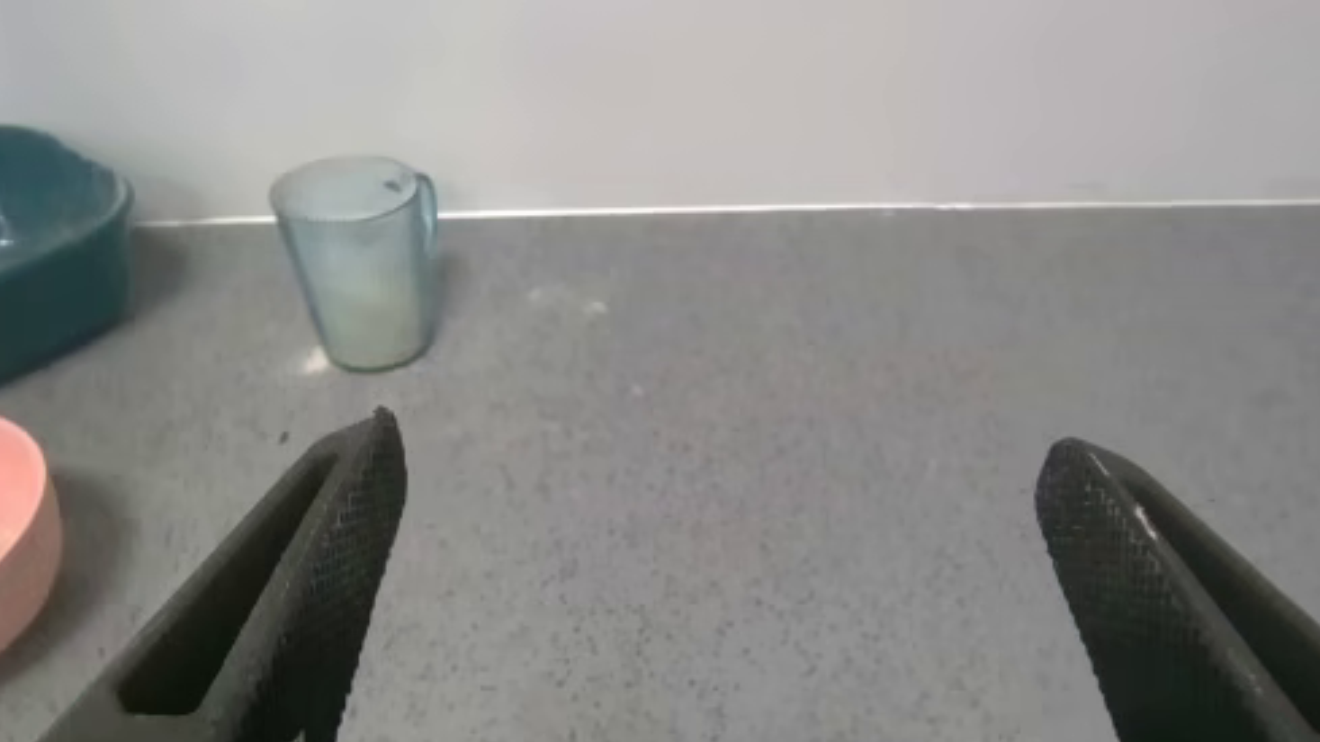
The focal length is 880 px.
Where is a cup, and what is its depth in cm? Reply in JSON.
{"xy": [357, 203], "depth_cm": 52.5}
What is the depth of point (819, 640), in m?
0.422
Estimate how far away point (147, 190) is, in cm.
65.4
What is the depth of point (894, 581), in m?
0.449
